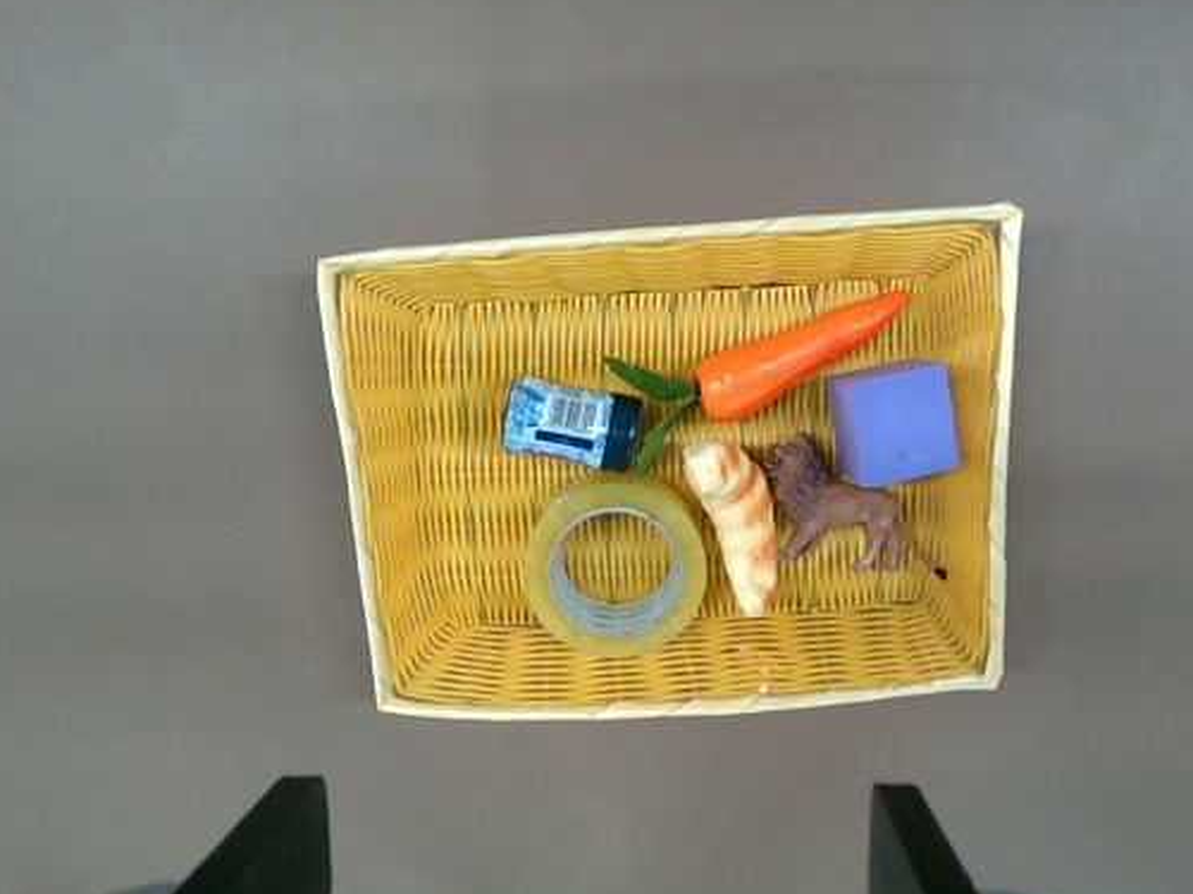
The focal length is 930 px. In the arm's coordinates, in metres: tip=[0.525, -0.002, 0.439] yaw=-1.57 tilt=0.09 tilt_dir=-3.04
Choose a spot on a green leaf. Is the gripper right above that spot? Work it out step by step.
Green leaf: at (659, 387)
Spot straight below the gripper: (637, 432)
Gap right in the picture ≈ 0.013 m
Gap up in the picture ≈ 0.026 m
Picture right, in the arm's axes = (cos(yaw), sin(yaw)) = (cos(-1.57), sin(-1.57)) = (0.001, -1.000)
Picture up, in the arm's axes = (-sin(yaw), cos(yaw)) = (1.000, 0.001)
Move = gap right × picture right + gap up × picture up = 0.013 × (0.001, -1.000) + 0.026 × (1.000, 0.001) = (0.026, -0.013) m
New position = tip + move = (0.525, -0.002) + (0.026, -0.013) = (0.551, -0.015) m
Distance to move = √(0.026² + (-0.013)²) = 0.029 m
Lined up (within 0.02 m)? 0.029 ≥ 0.02, so no
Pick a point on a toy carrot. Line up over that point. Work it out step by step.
Toy carrot: at (740, 380)
Spot straight below the gripper: (637, 432)
Gap right in the picture ≈ 0.061 m
Gap up in the picture ≈ 0.031 m
Picture right, in the arm's axes = (cos(yaw), sin(yaw)) = (cos(-1.57), sin(-1.57)) = (0.001, -1.000)
Picture up, in the arm's axes = (-sin(yaw), cos(yaw)) = (1.000, 0.001)
Move = gap right × picture right + gap up × picture up = 0.061 × (0.001, -1.000) + 0.031 × (1.000, 0.001) = (0.031, -0.061) m
New position = tip + move = (0.525, -0.002) + (0.031, -0.061) = (0.556, -0.063) m
Distance to move = √(0.031² + (-0.061)²) = 0.068 m
Lined up before the move (within 0.02 m)? 0.068 ≥ 0.02, so no
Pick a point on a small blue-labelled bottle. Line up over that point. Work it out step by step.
Small blue-labelled bottle: at (592, 427)
Spot straight below the gripper: (637, 432)
Gap right in the picture ≈ -0.026 m
Gap up in the picture ≈ 0.005 m
Picture right, in the arm's axes = (cos(yaw), sin(yaw)) = (cos(-1.57), sin(-1.57)) = (0.001, -1.000)
Picture up, in the arm's axes = (-sin(yaw), cos(yaw)) = (1.000, 0.001)
Move = gap right × picture right + gap up × picture up = -0.026 × (0.001, -1.000) + 0.005 × (1.000, 0.001) = (0.005, 0.026) m
New position = tip + move = (0.525, -0.002) + (0.005, 0.026) = (0.530, 0.024) m
Distance to move = √(0.005² + 0.026²) = 0.026 m
Lined up before the move (within 0.02 m)? 0.026 ≥ 0.02, so no
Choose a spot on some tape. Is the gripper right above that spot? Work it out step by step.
Tape: at (592, 625)
Spot straight below the gripper: (637, 432)
Gap right in the picture ≈ -0.031 m
Gap up in the picture ≈ -0.120 m
Picture right, in the arm's axes = (cos(yaw), sin(yaw)) = (cos(-1.57), sin(-1.57)) = (0.001, -1.000)
Picture up, in the arm's axes = (-sin(yaw), cos(yaw)) = (1.000, 0.001)
Move = gap right × picture right + gap up × picture up = -0.031 × (0.001, -1.000) + (-0.120) × (1.000, 0.001) = (-0.120, 0.031) m
New position = tip + move = (0.525, -0.002) + (-0.120, 0.031) = (0.405, 0.029) m
Distance to move = √((-0.120)² + 0.031²) = 0.124 m
Lined up (within 0.02 m)? 0.124 ≥ 0.02, so no
